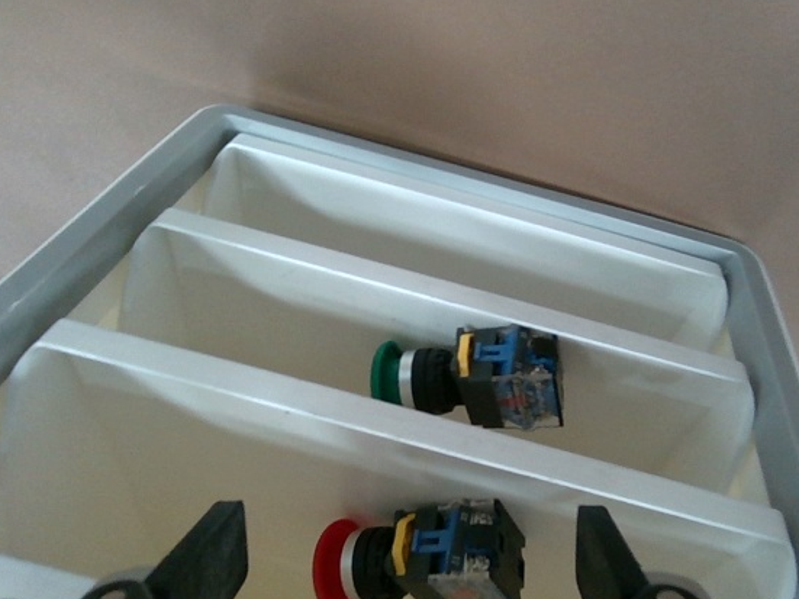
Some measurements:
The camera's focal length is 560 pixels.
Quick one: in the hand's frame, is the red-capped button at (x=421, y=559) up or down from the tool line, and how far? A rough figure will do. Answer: Down: 3cm
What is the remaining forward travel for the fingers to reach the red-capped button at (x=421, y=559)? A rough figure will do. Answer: 4cm
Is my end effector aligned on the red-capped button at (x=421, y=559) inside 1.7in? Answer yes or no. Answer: Yes
